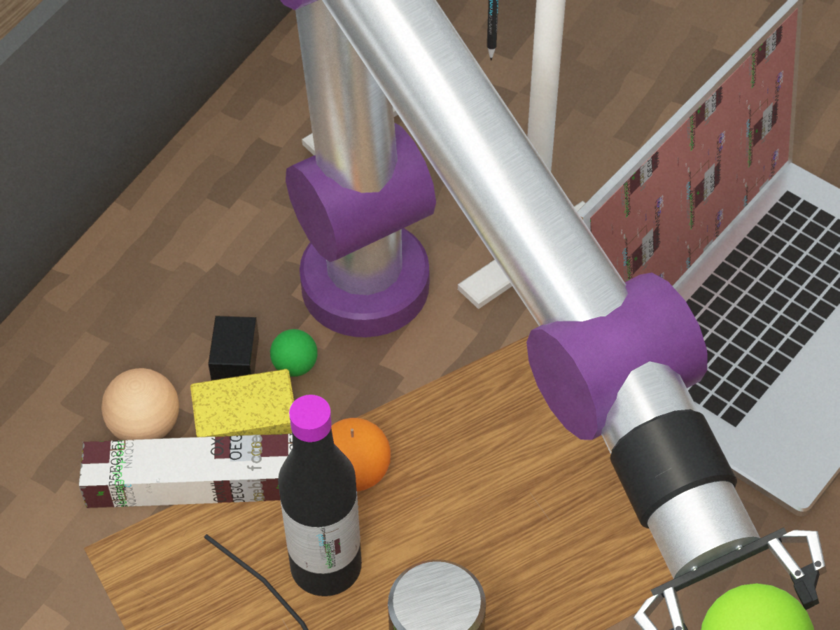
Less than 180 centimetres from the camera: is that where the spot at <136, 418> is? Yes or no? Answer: yes
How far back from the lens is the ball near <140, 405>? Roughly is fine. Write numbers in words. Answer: one hundred forty-two centimetres
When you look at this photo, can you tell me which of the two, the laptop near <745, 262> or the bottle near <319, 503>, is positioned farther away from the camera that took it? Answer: the laptop
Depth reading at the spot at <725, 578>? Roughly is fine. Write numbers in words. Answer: one hundred thirty-nine centimetres
